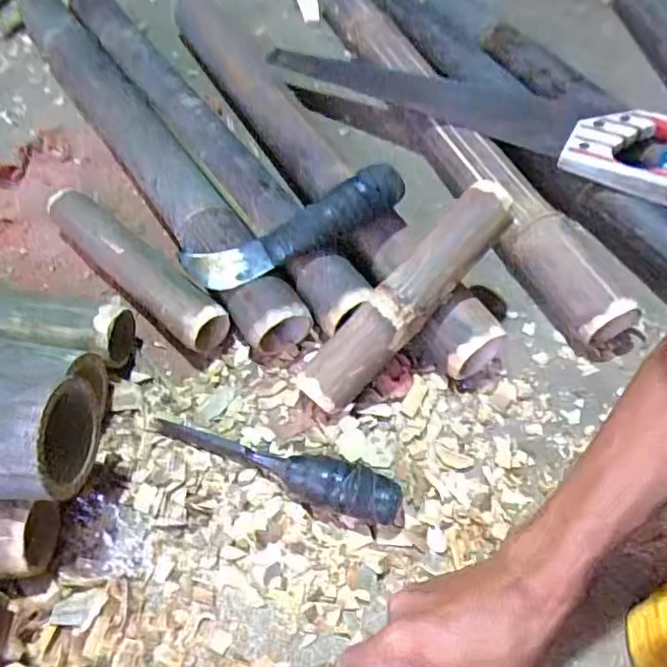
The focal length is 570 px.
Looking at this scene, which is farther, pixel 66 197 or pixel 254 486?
pixel 66 197

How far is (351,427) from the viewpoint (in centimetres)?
47.0

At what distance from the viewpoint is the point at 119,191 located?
62.0 cm

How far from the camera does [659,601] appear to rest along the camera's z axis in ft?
1.309

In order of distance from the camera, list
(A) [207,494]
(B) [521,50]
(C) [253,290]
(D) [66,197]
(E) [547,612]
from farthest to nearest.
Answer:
(B) [521,50]
(D) [66,197]
(C) [253,290]
(A) [207,494]
(E) [547,612]

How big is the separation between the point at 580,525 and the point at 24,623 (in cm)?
34.9

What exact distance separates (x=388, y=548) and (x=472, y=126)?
17.37 inches

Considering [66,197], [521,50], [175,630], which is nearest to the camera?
[175,630]

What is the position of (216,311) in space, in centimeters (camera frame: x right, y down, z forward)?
(-9.9, -1.8, 48.2)

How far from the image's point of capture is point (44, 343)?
44.0 cm

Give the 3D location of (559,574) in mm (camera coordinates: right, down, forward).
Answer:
(121, 129, 305)

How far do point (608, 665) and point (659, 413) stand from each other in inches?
7.93

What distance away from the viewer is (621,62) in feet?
2.607

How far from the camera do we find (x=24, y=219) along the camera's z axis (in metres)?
0.578

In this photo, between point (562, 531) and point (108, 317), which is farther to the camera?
point (108, 317)

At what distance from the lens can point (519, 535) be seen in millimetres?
332

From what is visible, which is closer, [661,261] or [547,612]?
[547,612]

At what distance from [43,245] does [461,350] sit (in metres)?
0.416

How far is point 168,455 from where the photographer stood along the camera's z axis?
1.476 feet

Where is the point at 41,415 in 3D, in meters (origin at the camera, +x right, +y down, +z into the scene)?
(-0.167, 0.047, 0.325)

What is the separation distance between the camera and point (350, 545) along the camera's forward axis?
425mm

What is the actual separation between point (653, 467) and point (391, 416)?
0.715ft

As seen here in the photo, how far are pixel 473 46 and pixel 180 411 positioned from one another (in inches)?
23.13
